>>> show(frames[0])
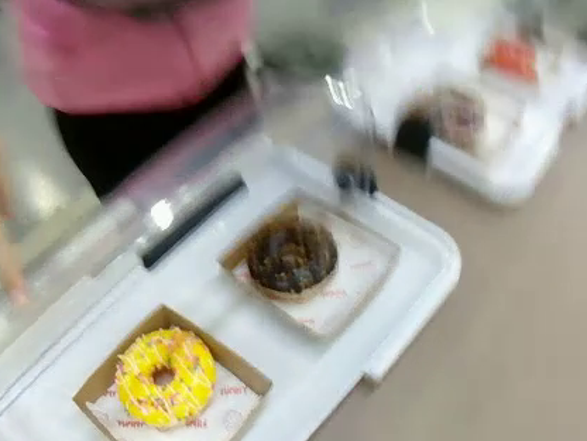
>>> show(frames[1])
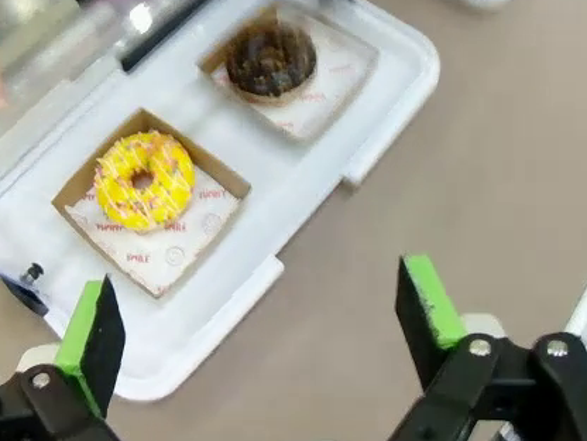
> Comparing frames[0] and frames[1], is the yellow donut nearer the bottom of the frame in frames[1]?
no
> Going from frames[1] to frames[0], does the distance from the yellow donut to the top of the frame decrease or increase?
increase
